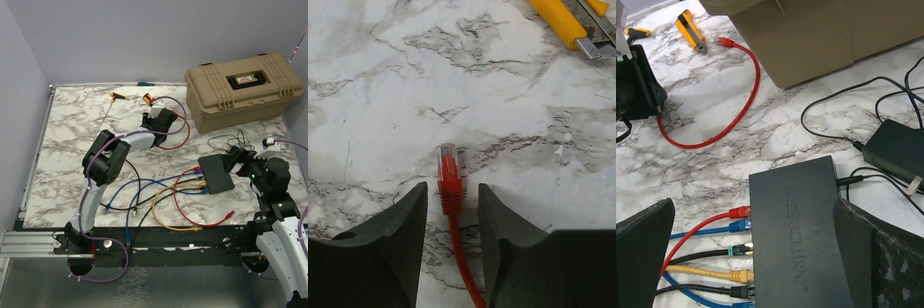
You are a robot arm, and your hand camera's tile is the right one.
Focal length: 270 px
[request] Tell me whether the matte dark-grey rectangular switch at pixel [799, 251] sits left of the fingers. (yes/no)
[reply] no
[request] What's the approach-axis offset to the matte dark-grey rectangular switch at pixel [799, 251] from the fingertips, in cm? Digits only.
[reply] 3.2
